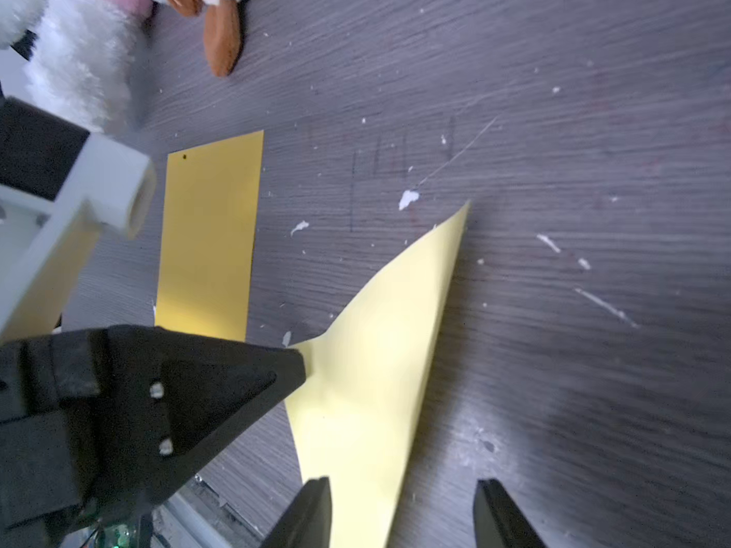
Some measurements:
Q1. Does the ray from the fingers go within 2 cm of the paper at (359, 399)?
(1) Yes
(2) No
A1. (2)

Q2. how far forward must the claw go to be level with the paper at (359, 399)
(1) 10.6 cm
(2) 6.3 cm
A2. (2)

